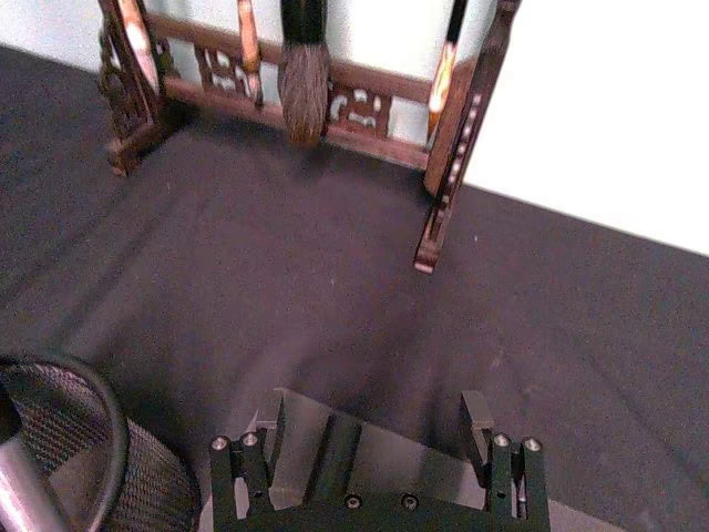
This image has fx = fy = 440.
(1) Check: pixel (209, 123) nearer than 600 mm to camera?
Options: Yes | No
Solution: Yes
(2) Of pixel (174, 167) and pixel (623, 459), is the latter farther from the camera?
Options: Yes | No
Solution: No
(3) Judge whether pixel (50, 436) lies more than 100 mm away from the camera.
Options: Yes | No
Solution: Yes
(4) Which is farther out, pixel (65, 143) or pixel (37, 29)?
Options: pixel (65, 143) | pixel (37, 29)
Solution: pixel (37, 29)
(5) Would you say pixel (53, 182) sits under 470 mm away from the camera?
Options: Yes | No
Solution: Yes
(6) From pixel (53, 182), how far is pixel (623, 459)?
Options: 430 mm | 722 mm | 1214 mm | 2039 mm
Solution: 430 mm
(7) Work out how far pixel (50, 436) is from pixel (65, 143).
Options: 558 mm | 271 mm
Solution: 271 mm
